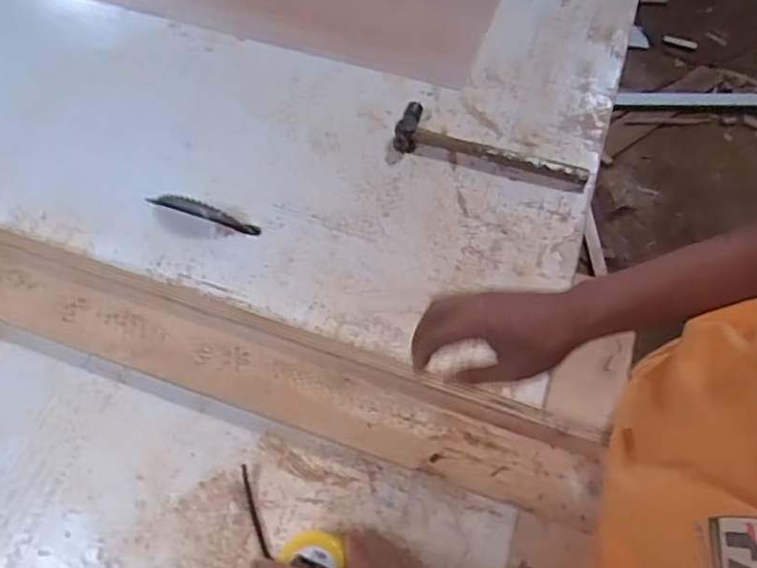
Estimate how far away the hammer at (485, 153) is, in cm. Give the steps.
Opposite edges: (393, 135), (589, 172)
True size across the line of sight ≈ 29.0 cm
Apparent size = √((589 - 393)² + (172 - 135)²) = 199 px
Focal length ≈ 550 px
Distance = focal length × true size / apparent size = 550 × 29.0 / 199 = 80.2 cm
